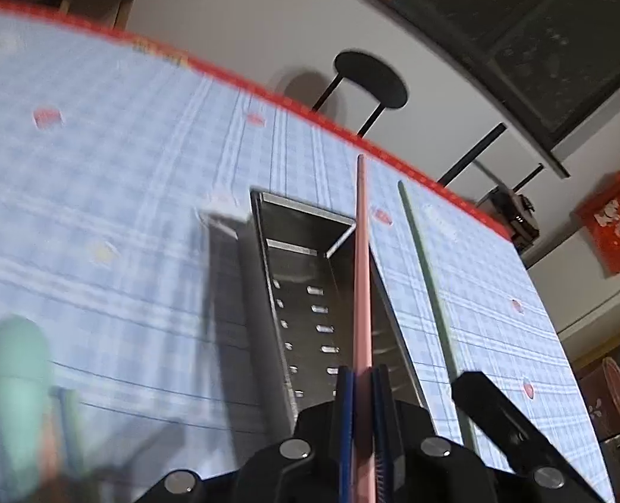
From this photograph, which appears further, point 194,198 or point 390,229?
point 390,229

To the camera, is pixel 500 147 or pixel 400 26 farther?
pixel 500 147

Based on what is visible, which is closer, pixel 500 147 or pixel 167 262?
pixel 167 262

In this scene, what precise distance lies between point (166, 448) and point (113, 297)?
0.287ft

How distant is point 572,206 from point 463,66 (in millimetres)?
1110

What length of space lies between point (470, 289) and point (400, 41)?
3.246 ft

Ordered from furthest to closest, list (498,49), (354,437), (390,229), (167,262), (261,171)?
(498,49) → (390,229) → (261,171) → (167,262) → (354,437)

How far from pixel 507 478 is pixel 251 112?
0.422 meters

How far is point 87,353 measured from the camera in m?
0.158

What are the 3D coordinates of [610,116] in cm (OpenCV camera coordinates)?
(139.6, -71.1, 123.3)

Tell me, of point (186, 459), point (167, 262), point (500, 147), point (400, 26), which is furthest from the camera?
point (500, 147)

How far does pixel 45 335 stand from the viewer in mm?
149

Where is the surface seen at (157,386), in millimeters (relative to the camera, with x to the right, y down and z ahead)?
(-81, 67, 169)

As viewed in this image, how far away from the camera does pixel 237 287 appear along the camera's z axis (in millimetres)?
241

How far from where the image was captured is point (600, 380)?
2.490 ft

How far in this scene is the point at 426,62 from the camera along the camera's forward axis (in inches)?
43.96

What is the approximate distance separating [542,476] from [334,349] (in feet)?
0.661

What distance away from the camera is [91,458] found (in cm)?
12.6

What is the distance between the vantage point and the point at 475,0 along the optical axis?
1.024m

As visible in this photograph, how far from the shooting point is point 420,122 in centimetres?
130.2

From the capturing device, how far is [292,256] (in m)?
0.287

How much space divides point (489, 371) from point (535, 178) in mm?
1556

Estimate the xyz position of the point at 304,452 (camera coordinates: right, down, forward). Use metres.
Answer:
(-0.002, 0.043, 0.071)
